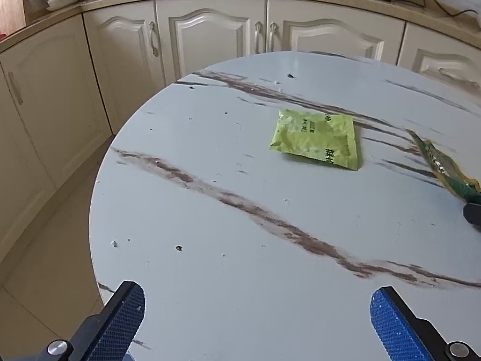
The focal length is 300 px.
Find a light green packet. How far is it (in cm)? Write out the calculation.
Pixel: (321, 136)
Endpoints: (277, 124), (356, 144)
Span in the image = sqrt((356 - 277)**2 + (144 - 124)**2) = 81 px
Real span ~ 7.9 cm
Depth = focal length * real span / span in the image = 300 * 7.9 / 81 = 29.3 cm
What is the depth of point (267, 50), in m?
0.836
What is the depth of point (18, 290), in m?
0.858
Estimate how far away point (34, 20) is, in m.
0.886
